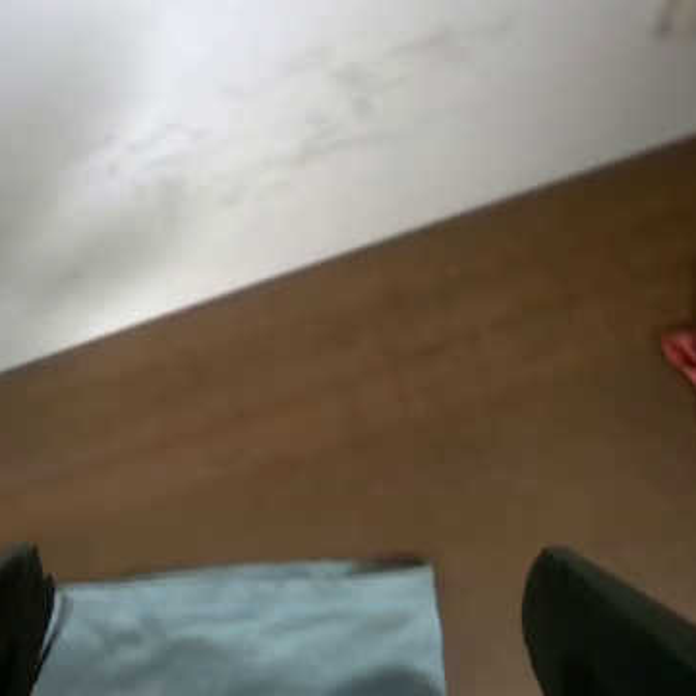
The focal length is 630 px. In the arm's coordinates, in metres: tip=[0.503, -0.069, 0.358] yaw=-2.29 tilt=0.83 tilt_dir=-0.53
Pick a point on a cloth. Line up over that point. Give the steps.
Cloth: pixel (287, 629)
Going straight down, the gripper lands at: (395, 594)
Gap right in the picture ≈ -0.076 m
Gap up in the picture ≈ -0.023 m
Picture right, in the arm's axes = (cos(yaw), sin(yaw)) = (cos(-2.29), sin(-2.29)) = (-0.659, -0.752)
Picture up, in the arm's axes = (-sin(yaw), cos(yaw)) = (0.752, -0.659)
Move = gap right * picture right + gap up * picture up = -0.076 * (-0.659, -0.752) + (-0.023) * (0.752, -0.659) = (0.033, 0.072) m
Target = tip + move = (0.503, -0.069) + (0.033, 0.072) = (0.536, 0.003) m
Length of the move = sqrt(0.033^2 + 0.072^2) = 0.079 m
Lined up before the move (within 0.02 m)? 0.079 >= 0.02, so no
